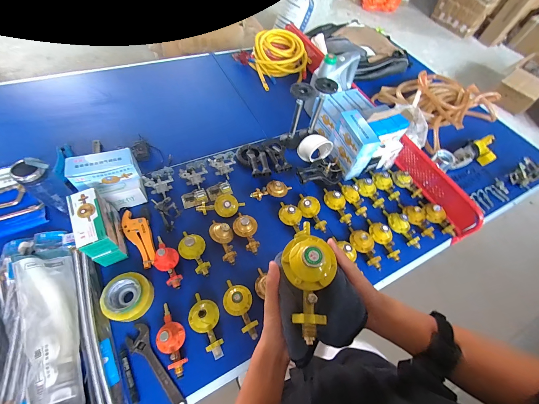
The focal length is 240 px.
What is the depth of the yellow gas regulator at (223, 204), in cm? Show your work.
Edge pixels: (195, 209), (245, 204)
Real size ≈ 18.2 cm
Size in the image = √((245 − 195)² + (209 − 204)²) = 50 px
Depth = focal length × real size ÷ size in the image = 240 × 18.2 ÷ 50 = 87.4 cm
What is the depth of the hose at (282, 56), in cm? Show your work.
Edge pixels: (268, 29), (268, 90)
Real size ≈ 36.4 cm
Size in the image = 90 − 29 = 61 px
Depth = focal length × real size ÷ size in the image = 240 × 36.4 ÷ 61 = 143.2 cm
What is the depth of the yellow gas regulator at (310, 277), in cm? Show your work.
Edge pixels: (304, 222), (324, 325)
Real size ≈ 15.7 cm
Size in the image = √((324 − 304)² + (325 − 222)²) = 105 px
Depth = focal length × real size ÷ size in the image = 240 × 15.7 ÷ 105 = 35.9 cm
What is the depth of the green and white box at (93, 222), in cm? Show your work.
Edge pixels: (86, 189), (106, 266)
Real size ≈ 24.4 cm
Size in the image = √((106 − 86)² + (266 − 189)²) = 80 px
Depth = focal length × real size ÷ size in the image = 240 × 24.4 ÷ 80 = 73.2 cm
